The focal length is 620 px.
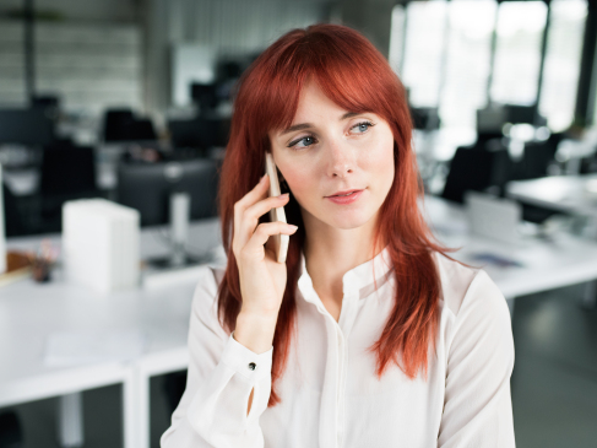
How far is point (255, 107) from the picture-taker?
124cm

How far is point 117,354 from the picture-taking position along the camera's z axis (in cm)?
185

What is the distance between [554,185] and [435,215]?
197 centimetres

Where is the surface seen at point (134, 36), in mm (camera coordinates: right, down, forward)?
(-3068, -3503, 11355)

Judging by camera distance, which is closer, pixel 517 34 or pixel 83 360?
pixel 83 360

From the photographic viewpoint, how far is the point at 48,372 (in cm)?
172

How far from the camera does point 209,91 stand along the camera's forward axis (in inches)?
403

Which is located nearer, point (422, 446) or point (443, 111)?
point (422, 446)

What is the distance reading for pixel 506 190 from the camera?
5.03m

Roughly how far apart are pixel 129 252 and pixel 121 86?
32.5 ft

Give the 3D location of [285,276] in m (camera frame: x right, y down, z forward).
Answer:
(-0.03, 0.11, 1.30)

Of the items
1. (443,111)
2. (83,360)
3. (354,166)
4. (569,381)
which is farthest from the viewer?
(443,111)

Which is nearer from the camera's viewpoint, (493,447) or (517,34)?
(493,447)

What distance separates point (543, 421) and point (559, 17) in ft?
27.4

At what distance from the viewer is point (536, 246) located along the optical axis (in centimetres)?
325

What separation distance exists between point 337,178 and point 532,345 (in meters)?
3.21

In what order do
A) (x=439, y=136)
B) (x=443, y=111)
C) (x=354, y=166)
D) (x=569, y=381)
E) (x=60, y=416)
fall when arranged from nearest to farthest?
(x=354, y=166)
(x=60, y=416)
(x=569, y=381)
(x=439, y=136)
(x=443, y=111)

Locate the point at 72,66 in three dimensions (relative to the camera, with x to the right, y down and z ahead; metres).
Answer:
(-4.01, -2.79, 10.78)

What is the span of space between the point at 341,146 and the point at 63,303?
147 centimetres

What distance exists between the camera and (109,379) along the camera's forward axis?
71.0 inches

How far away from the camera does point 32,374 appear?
1700mm

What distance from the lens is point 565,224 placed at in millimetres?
4026

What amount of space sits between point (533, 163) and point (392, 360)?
5.12 meters
